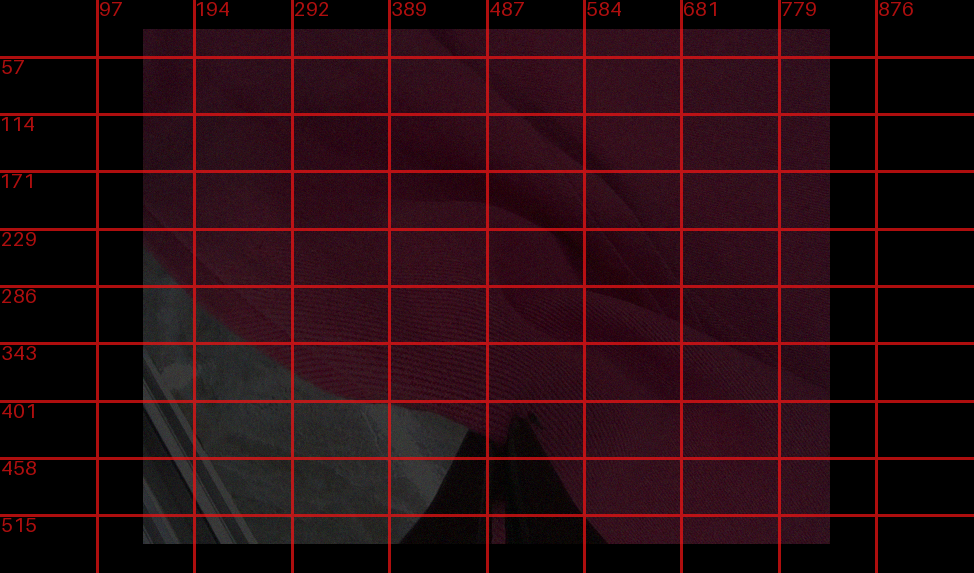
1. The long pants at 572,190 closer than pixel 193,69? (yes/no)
yes
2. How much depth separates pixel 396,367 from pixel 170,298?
7.4 inches
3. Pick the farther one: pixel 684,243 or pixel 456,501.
pixel 684,243
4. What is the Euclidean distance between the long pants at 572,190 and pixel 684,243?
2.6 inches
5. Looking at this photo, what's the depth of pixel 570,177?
8.7 inches
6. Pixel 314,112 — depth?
9.8 inches
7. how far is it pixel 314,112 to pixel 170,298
6.3 inches
